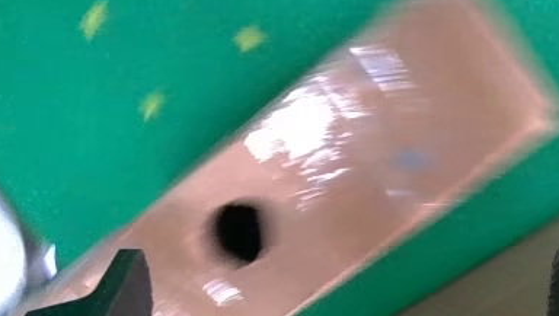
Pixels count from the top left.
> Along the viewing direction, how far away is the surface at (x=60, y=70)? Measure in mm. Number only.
371
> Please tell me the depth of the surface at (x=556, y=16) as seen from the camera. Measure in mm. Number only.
327
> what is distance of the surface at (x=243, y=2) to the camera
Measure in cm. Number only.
34.6
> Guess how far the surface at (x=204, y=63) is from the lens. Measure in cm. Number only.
35.7
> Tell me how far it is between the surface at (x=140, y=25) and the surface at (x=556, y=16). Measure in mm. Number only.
219
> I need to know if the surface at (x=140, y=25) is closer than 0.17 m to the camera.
No.
